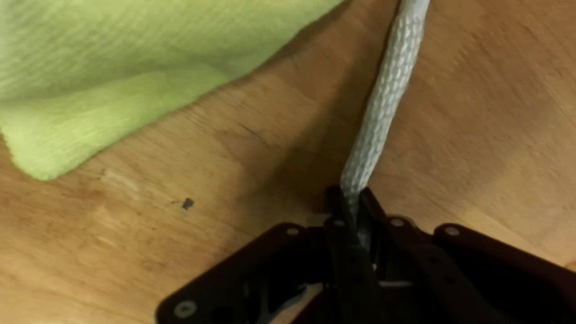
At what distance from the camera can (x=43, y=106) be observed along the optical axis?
11.8cm

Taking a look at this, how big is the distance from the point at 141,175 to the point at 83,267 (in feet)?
0.193

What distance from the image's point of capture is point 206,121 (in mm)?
150

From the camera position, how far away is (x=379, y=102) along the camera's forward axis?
14.9 cm

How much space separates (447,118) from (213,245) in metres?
0.134

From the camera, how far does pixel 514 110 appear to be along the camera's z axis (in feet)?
0.552

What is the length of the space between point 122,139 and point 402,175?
5.36 inches

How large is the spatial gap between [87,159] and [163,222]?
4.5 cm

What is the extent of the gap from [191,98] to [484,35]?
137 mm

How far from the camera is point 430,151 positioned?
0.556ft

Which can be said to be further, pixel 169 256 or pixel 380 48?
pixel 169 256

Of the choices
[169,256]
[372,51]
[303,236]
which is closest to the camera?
[303,236]

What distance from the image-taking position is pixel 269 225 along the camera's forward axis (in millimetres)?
171

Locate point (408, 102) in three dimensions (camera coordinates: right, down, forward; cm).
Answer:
(5.8, -3.0, 15.9)

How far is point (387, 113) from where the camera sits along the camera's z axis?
150mm

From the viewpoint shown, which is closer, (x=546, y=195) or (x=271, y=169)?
(x=271, y=169)

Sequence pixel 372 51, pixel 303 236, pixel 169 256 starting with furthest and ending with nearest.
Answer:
pixel 169 256, pixel 372 51, pixel 303 236

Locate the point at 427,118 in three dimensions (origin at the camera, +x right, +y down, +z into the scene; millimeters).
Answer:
(68, -23, 163)

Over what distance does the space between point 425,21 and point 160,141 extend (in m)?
0.131

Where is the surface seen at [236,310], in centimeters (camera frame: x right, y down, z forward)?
(-1.4, 3.8, 8.6)

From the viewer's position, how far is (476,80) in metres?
0.160

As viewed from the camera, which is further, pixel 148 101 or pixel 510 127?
pixel 510 127

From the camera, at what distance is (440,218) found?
0.604 feet
